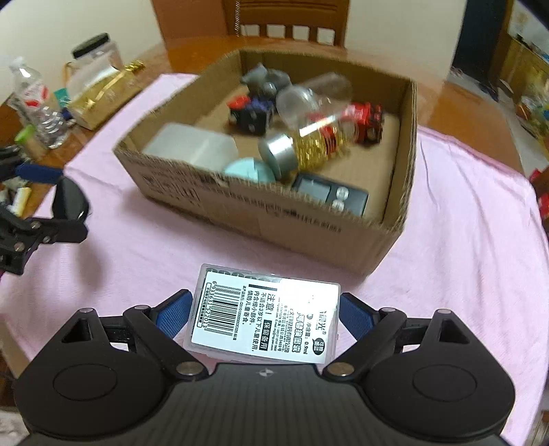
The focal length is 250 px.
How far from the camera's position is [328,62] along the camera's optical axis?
0.270 metres

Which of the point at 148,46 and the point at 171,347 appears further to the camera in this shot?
the point at 148,46

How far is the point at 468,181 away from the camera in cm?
23.8

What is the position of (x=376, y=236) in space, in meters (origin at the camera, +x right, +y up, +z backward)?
(0.067, 0.000, -0.144)

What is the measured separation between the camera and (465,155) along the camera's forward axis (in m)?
0.258

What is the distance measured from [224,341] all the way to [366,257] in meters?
0.112

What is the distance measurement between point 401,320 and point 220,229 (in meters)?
0.186

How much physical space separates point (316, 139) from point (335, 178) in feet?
0.146

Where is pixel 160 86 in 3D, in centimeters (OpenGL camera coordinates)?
(-20.2, 28.5, -39.8)

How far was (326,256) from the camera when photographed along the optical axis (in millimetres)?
195

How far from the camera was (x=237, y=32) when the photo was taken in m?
0.647

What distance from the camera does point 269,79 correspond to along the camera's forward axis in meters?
0.262

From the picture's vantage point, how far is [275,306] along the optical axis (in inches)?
4.89

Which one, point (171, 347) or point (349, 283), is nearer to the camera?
point (171, 347)

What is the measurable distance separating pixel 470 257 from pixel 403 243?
82 mm

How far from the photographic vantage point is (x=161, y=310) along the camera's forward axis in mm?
101

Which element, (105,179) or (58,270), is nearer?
(58,270)
